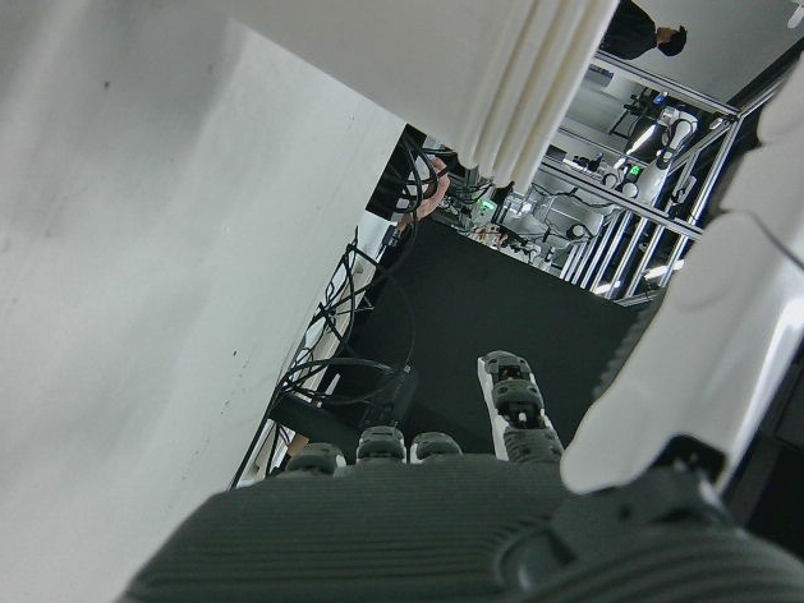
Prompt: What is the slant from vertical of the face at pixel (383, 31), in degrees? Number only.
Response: 6

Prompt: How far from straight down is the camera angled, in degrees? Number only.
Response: 84

